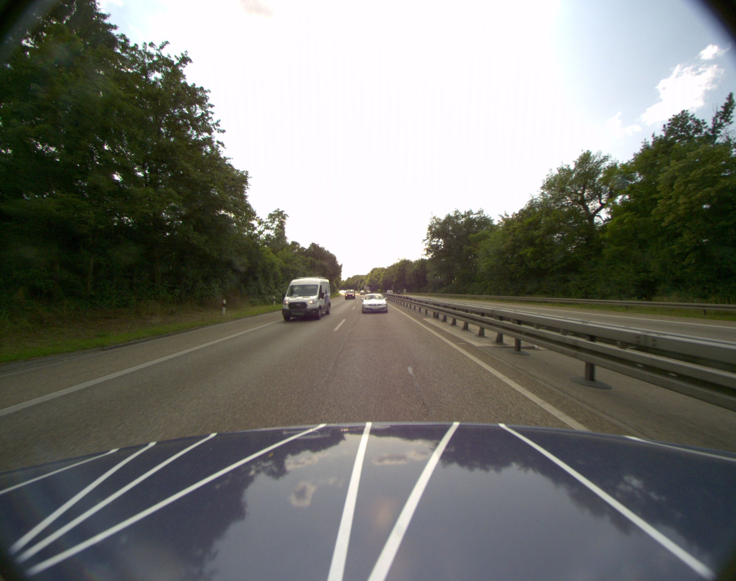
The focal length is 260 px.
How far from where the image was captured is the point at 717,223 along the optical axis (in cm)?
1394

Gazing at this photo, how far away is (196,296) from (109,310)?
548 cm

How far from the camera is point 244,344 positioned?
8583mm

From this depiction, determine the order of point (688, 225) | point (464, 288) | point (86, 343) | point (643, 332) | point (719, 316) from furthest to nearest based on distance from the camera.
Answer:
point (464, 288) → point (688, 225) → point (719, 316) → point (643, 332) → point (86, 343)

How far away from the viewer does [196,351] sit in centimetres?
775

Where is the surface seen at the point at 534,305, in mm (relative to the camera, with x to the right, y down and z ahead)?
(16684, 1263, 26075)

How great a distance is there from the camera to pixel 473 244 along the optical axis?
5106 centimetres

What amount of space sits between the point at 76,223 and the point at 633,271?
3213 centimetres

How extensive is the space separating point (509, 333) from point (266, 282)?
26.6 m

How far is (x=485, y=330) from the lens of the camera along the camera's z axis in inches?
284

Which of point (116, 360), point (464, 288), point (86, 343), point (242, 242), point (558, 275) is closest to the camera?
point (116, 360)

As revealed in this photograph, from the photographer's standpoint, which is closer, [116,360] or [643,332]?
[116,360]

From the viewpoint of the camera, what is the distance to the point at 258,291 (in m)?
27.0

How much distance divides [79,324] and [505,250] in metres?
36.1

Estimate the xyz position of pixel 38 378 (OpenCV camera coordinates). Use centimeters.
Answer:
(-713, 184, 557)

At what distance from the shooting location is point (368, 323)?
13.4 meters

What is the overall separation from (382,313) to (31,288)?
16.4 m

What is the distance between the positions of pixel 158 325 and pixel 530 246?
34619 mm

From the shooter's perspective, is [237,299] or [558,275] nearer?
[237,299]

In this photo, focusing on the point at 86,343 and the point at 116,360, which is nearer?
the point at 116,360

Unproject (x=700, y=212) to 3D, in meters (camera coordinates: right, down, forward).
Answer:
(17.77, -4.34, 13.89)

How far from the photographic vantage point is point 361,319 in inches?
582

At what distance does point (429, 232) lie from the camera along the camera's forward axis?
58.8 meters
